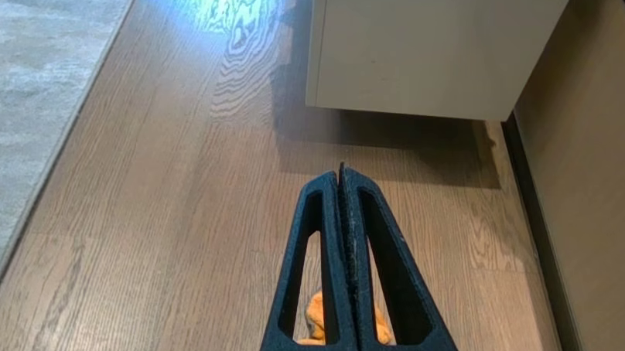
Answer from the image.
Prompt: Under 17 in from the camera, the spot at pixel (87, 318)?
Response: No.

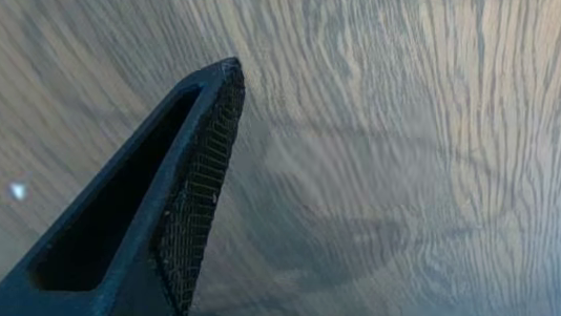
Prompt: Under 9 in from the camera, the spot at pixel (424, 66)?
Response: No.

